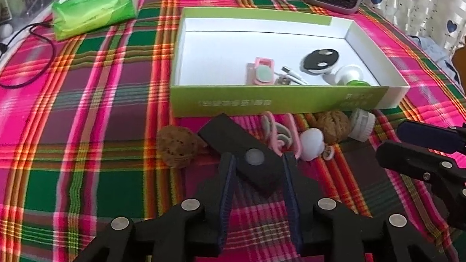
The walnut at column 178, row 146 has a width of 0.031 m.
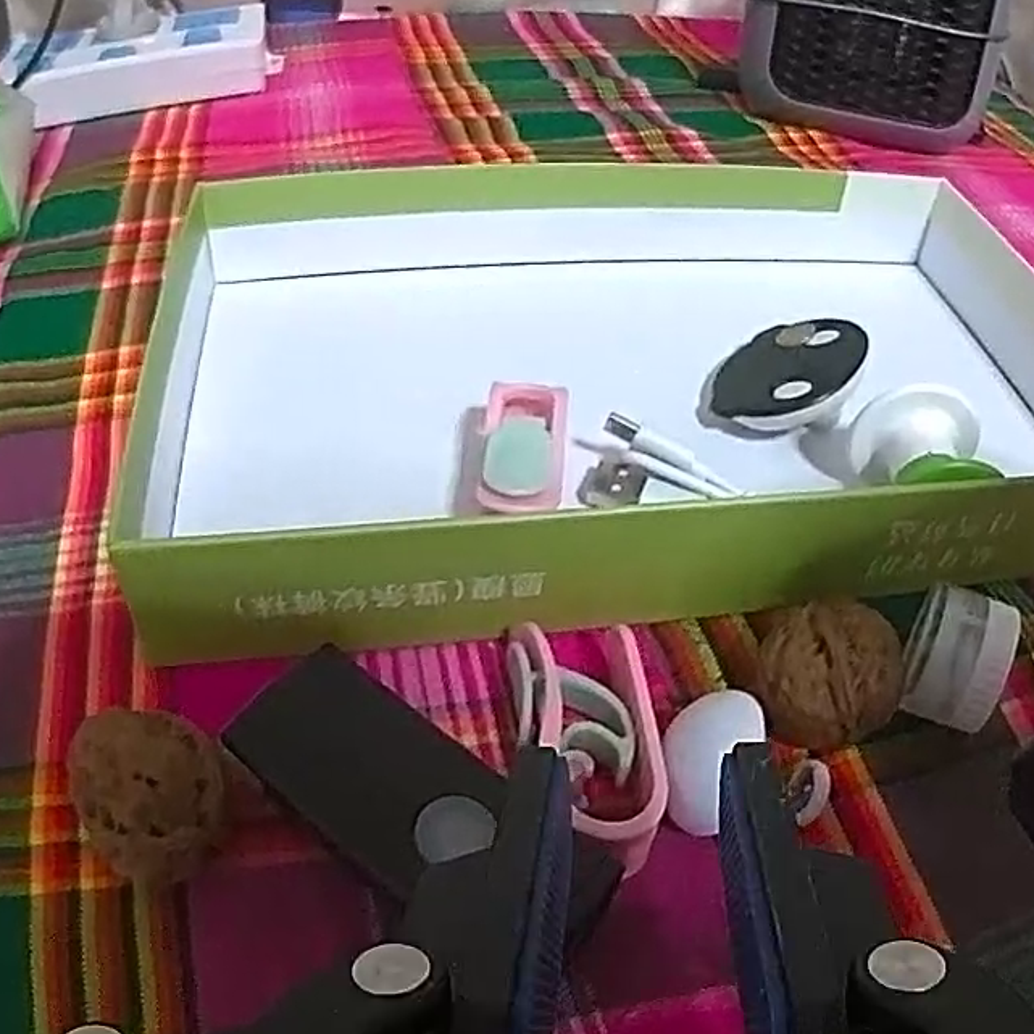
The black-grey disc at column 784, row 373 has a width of 0.042 m.
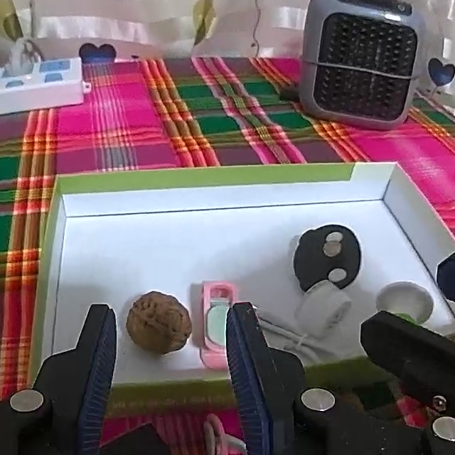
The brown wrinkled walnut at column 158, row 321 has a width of 0.033 m.
